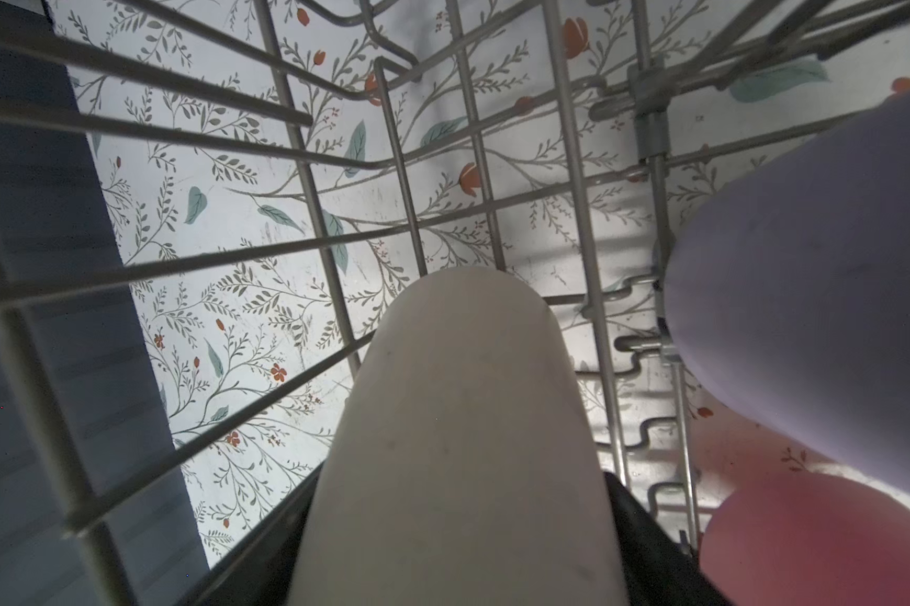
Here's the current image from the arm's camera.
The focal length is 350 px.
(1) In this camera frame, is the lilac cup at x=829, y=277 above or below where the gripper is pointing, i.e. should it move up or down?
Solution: up
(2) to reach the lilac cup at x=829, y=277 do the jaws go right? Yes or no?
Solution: yes
